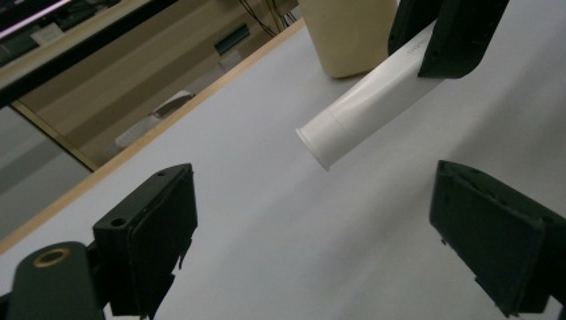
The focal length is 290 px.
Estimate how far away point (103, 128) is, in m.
1.284
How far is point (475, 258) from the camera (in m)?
0.076
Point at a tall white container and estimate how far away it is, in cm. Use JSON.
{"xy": [349, 23], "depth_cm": 26.0}
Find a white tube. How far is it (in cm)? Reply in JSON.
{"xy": [390, 90], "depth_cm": 13.1}
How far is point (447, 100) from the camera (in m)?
0.227
